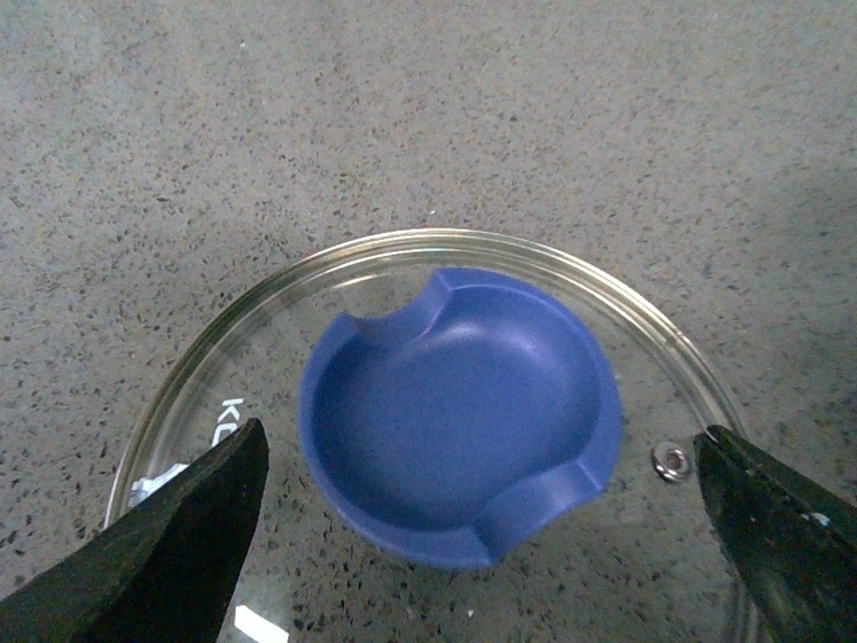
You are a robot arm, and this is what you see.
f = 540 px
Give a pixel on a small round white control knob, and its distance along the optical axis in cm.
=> There isn't a small round white control knob in this view.
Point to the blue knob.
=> x=461, y=429
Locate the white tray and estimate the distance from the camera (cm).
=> I can't spot any white tray.
